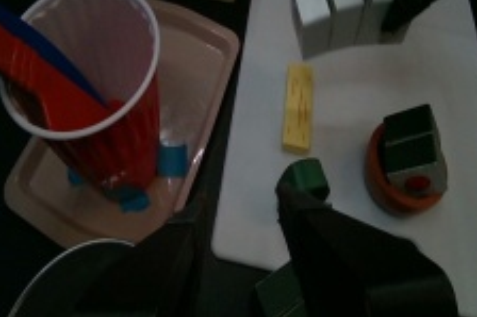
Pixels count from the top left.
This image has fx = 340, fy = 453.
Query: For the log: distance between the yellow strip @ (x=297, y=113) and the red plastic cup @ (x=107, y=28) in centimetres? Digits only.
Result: 13.1
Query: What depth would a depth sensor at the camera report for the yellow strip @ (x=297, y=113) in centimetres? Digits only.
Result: 23.9
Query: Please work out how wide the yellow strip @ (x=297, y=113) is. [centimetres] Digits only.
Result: 1.9
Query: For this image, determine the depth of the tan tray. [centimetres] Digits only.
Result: 26.1
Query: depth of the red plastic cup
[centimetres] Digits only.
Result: 19.3
